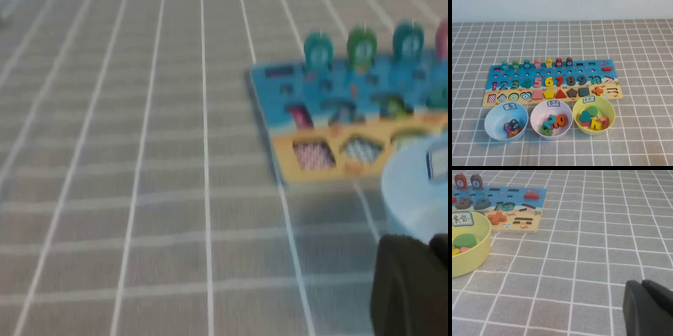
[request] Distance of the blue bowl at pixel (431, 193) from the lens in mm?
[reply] 326mm
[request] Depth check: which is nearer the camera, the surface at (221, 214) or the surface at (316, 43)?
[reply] The surface at (221, 214)
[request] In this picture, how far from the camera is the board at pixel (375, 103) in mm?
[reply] 433mm
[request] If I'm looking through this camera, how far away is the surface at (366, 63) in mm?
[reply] 486mm
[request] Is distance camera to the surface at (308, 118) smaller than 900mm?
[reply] Yes
